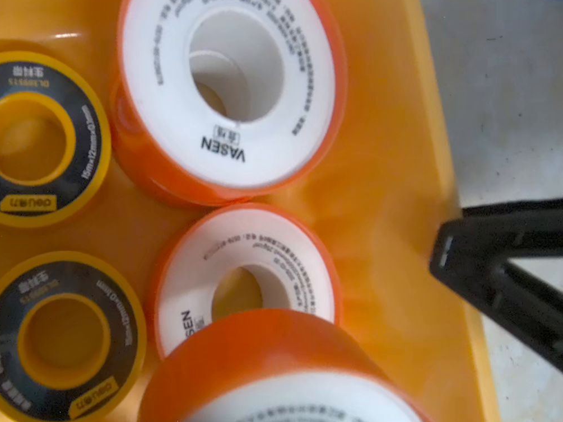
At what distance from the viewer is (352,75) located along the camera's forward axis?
13.2cm

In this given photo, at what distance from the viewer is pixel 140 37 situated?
0.10 m

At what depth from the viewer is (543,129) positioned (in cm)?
25.6

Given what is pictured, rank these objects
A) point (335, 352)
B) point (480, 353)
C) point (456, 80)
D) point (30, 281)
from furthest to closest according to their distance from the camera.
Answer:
1. point (456, 80)
2. point (480, 353)
3. point (30, 281)
4. point (335, 352)

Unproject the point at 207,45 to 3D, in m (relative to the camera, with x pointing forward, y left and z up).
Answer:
(0.118, 0.024, 0.049)

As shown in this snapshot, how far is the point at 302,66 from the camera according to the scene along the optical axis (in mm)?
121

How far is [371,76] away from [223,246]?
68 mm

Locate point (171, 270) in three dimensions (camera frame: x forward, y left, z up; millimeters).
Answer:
(122, 37, -19)

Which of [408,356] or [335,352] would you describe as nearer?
[335,352]

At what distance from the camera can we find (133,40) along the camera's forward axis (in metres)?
0.09

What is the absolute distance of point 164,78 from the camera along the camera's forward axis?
98mm

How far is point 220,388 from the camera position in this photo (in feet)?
0.21

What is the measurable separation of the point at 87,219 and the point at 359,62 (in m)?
0.10

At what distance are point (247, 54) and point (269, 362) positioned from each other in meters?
0.09

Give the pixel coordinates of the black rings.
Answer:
(22,139)

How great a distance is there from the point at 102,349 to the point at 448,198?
0.365 ft

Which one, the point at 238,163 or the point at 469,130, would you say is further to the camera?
the point at 469,130

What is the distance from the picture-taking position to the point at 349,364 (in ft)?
0.25
